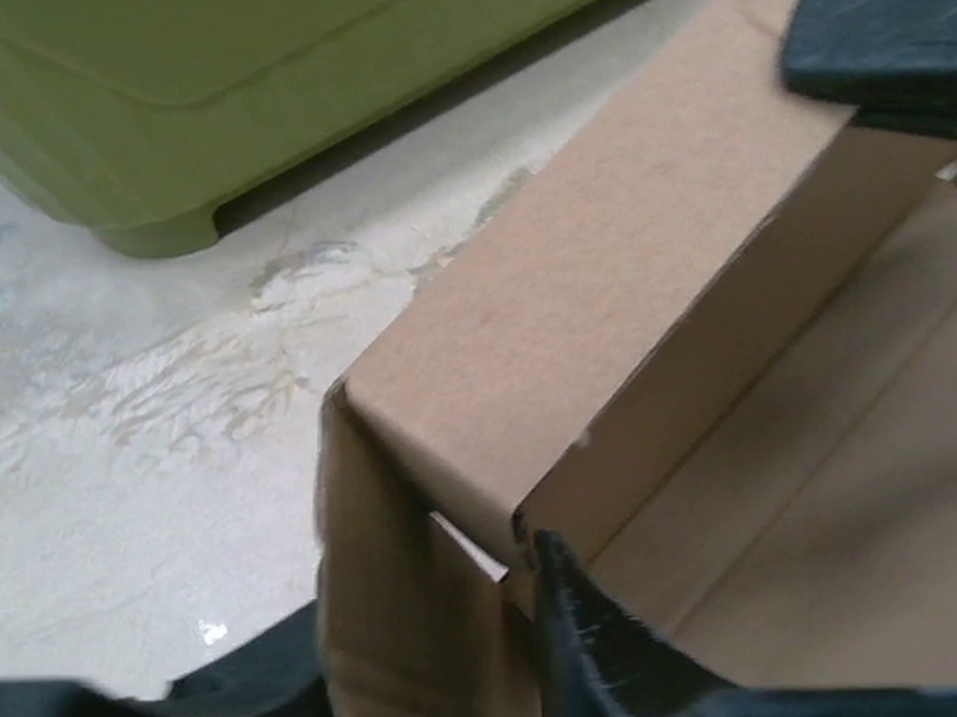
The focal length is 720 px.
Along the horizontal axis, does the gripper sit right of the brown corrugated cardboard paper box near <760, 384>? No
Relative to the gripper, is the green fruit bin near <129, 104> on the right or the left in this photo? Left
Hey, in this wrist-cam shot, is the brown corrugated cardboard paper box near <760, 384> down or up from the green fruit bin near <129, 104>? Down
